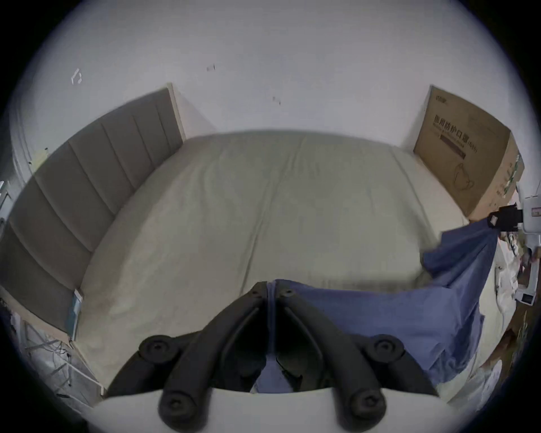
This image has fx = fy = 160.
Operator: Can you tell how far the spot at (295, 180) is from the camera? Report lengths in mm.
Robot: about 471 mm
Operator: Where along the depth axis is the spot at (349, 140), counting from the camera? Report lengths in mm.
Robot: about 705 mm
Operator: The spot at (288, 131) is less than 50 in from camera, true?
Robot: yes
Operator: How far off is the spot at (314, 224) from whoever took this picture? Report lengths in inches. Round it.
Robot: about 14 in
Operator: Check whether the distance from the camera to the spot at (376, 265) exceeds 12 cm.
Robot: yes
